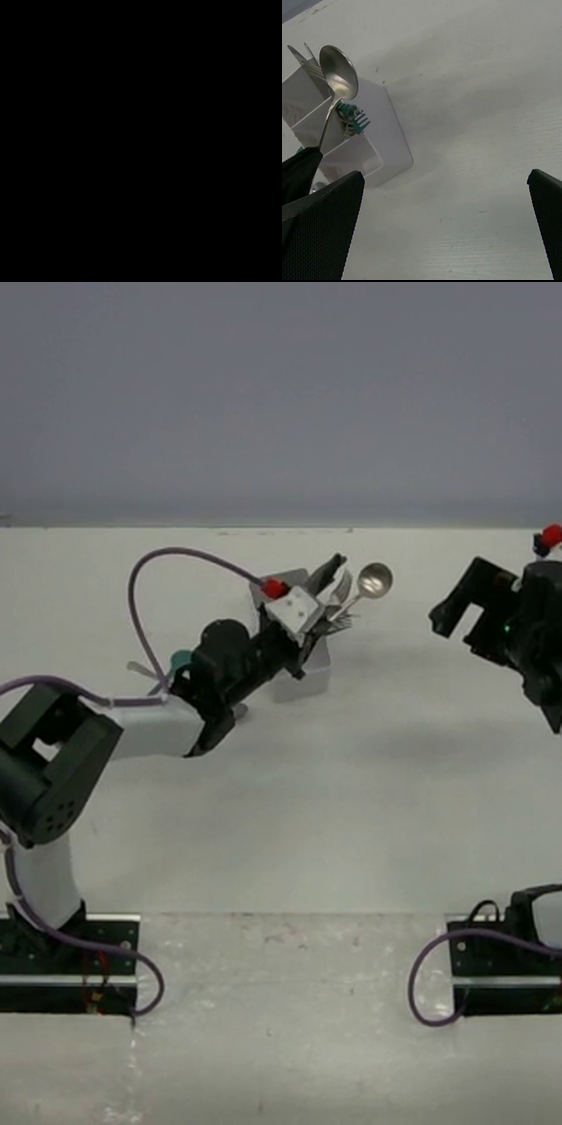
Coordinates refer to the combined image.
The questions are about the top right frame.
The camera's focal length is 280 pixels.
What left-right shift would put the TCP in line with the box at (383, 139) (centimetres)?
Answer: 8.8 centimetres left, more or less.
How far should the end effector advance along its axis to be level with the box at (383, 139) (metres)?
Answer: The box at (383, 139) is 0.157 metres ahead.
